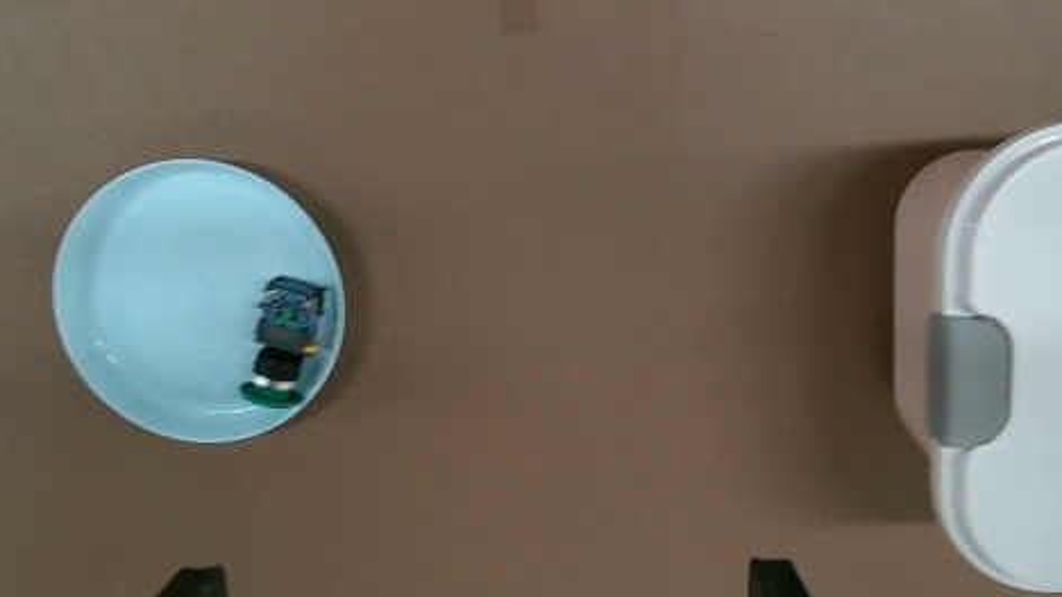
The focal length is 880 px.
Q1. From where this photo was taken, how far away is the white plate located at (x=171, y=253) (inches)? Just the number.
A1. 22.2

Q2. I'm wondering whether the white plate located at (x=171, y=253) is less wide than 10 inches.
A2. Yes.

